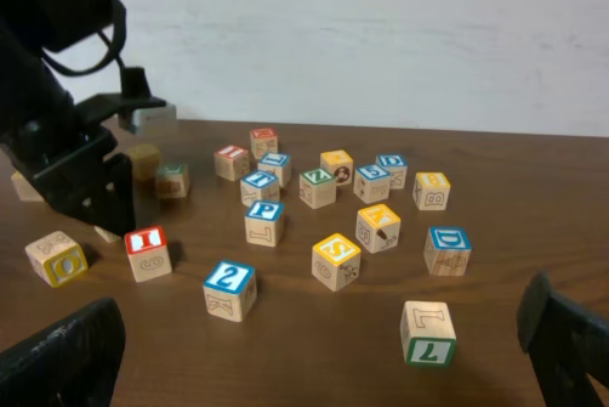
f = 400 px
If the green-edged block at pixel (432, 350) should be pushed away from the yellow-faced cube at pixel (335, 253), do the fingers go on its left or right side in the camera image? Format: JSON
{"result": "left"}
In a camera frame with z pointing forward, is the z-offset from the yellow-topped cube at pixel (432, 182) to the green-edged block at pixel (432, 350) negative or positive? Format: JSON
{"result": "negative"}
Towing the yellow-topped cube at pixel (432, 182) and the green-edged block at pixel (432, 350) away from the lens together, is the green-edged block at pixel (432, 350) the trailing one? Format: JSON
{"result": "yes"}
Which way, right or left in the image, would the green-edged block at pixel (432, 350) be shoved if the yellow-faced cube at pixel (335, 253) were pushed straight into it? Format: JSON
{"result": "right"}
Ranking the objects by how close they appear to the image's bottom edge, closest first, does the yellow-faced cube at pixel (335, 253) rank above the yellow-topped cube at pixel (432, 182)? Format: JSON
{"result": "yes"}
Of right or left, which half of the picture lacks the yellow-topped cube at pixel (432, 182)? Format: JSON
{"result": "left"}
